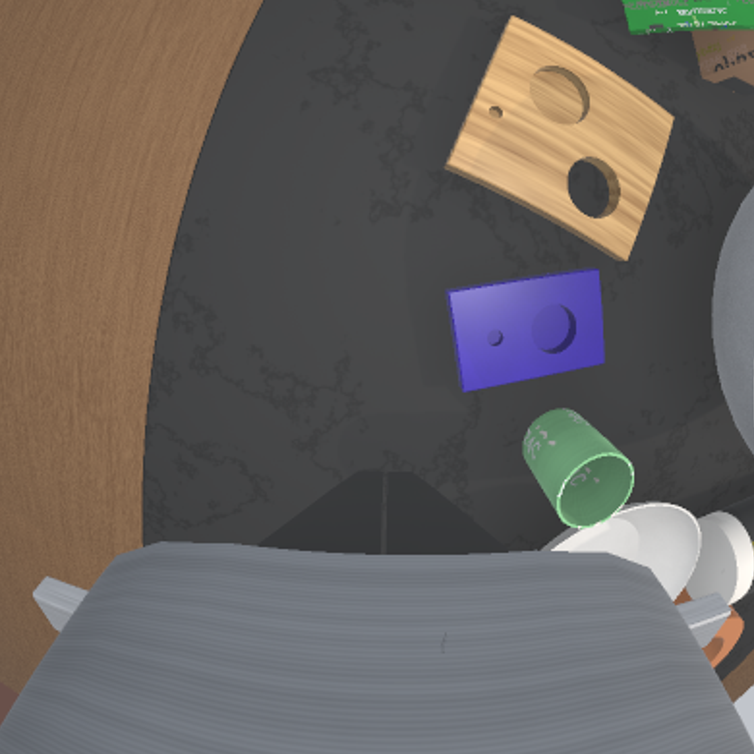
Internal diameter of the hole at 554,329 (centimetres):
2
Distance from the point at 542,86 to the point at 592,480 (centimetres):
16
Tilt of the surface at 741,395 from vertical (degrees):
15
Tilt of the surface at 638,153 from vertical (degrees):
90
